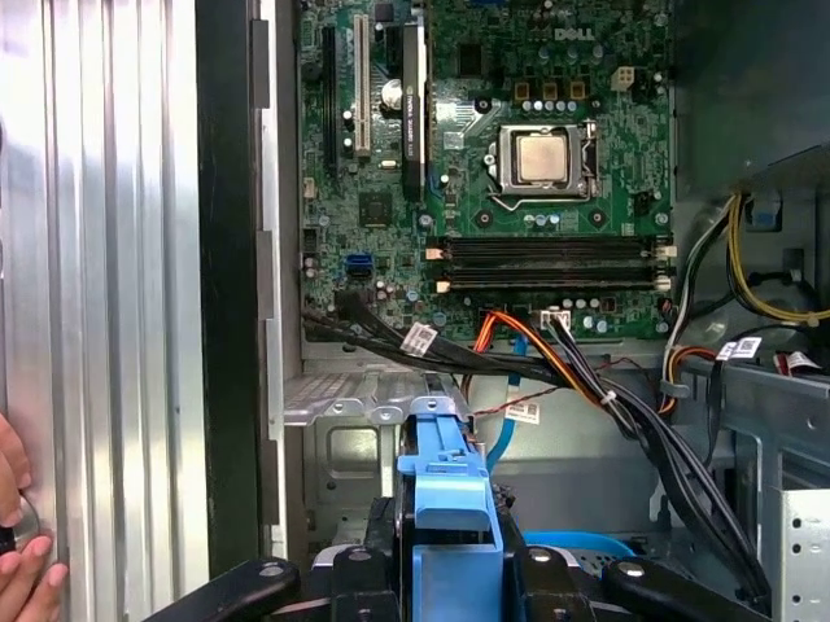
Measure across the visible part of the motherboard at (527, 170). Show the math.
Physical size ≈ 24.3 cm
Edges: (302, 170), (671, 170)
Apparent size = 671 − 302 = 369 px
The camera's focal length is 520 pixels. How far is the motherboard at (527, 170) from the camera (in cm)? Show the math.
Depth = focal length × physical size / apparent size = 520 × 24.3 / 369 = 34.2 cm
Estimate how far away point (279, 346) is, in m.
0.19
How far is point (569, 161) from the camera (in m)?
0.33
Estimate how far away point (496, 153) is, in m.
0.34
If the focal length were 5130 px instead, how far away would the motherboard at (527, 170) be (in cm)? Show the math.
Depth = focal length × physical size / apparent size = 5130 × 24.3 / 369 = 337.8 cm
